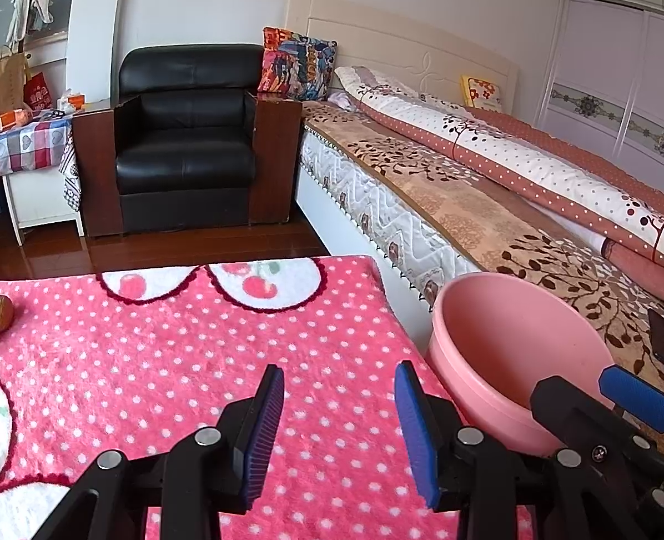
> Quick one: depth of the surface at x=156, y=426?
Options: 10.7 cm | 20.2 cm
20.2 cm
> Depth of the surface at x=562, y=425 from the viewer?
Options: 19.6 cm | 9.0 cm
9.0 cm
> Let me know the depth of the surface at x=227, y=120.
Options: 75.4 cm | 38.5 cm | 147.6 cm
147.6 cm
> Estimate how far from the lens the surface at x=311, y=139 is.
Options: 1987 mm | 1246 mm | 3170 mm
1246 mm
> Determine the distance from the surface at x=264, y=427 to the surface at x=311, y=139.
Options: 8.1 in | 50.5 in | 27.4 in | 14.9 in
50.5 in
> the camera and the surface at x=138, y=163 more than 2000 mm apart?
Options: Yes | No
No
